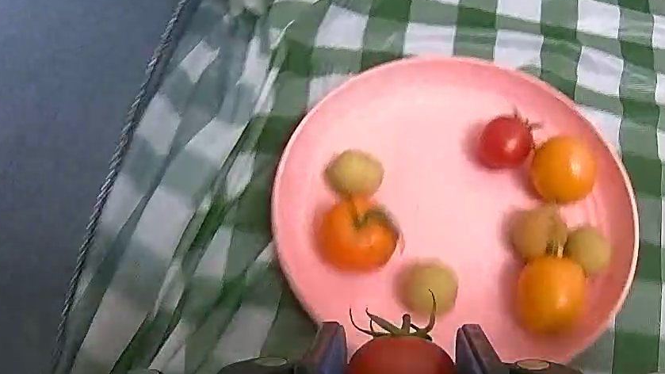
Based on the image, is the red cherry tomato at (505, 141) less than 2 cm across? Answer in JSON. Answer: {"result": false}
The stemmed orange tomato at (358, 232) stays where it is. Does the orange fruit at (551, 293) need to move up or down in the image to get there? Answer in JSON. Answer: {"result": "up"}
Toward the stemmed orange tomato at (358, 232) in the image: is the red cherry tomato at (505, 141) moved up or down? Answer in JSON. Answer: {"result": "down"}
